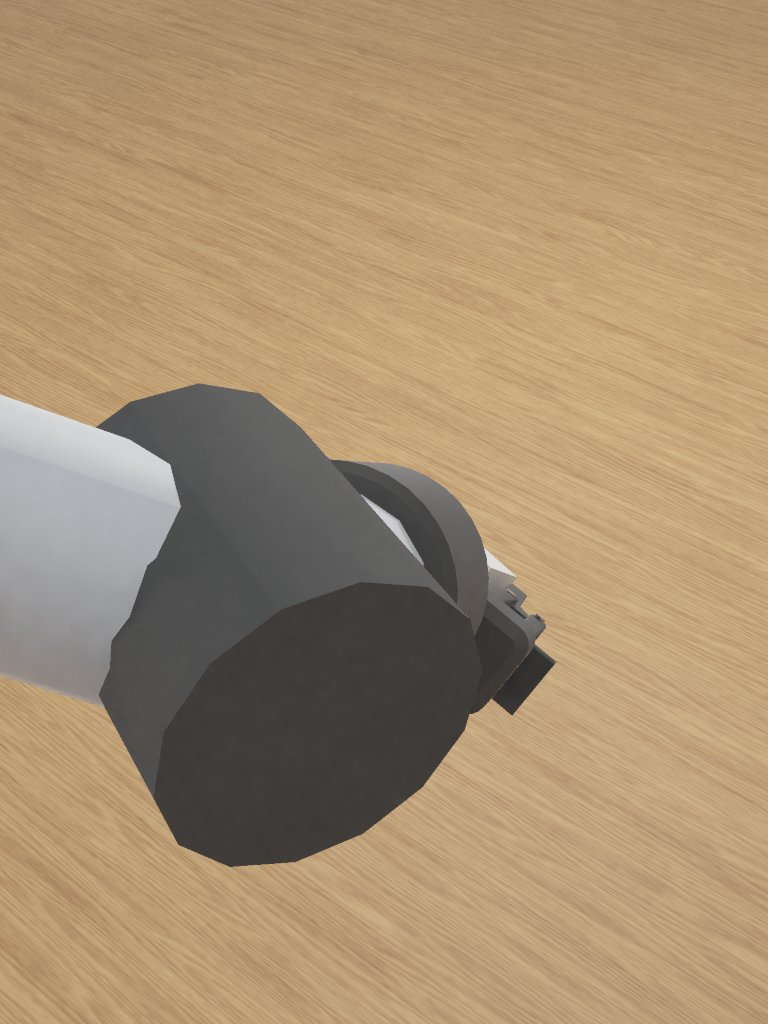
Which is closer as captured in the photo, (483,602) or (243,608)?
(243,608)

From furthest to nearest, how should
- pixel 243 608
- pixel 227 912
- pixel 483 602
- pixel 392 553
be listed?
pixel 227 912 → pixel 483 602 → pixel 392 553 → pixel 243 608

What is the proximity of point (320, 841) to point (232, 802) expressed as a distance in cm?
3.1

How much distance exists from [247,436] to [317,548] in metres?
0.045

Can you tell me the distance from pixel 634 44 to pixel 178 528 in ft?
13.290

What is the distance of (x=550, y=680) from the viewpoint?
1970 millimetres

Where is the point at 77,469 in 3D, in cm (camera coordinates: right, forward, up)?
(-6.4, 29.9, 0.9)

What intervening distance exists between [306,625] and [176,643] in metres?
0.026

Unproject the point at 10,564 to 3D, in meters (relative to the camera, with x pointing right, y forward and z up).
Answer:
(-0.076, 0.290, -0.011)

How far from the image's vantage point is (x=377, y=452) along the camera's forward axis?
240.7cm

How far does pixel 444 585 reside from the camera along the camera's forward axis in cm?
38.9

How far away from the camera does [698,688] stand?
6.432ft

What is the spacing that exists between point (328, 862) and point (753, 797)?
54.5cm

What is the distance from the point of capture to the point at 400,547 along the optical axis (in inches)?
12.25

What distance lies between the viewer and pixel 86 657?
0.979 feet

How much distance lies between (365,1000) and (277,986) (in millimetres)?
99

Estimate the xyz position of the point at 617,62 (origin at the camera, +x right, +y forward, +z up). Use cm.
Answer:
(64.4, 393.1, 123.9)

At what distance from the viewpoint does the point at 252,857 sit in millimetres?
311

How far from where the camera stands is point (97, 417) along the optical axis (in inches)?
97.73

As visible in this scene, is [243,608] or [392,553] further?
[392,553]

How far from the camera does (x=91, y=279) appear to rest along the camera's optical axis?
2.887 meters

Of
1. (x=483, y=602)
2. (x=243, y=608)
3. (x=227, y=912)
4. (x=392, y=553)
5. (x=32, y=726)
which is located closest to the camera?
(x=243, y=608)
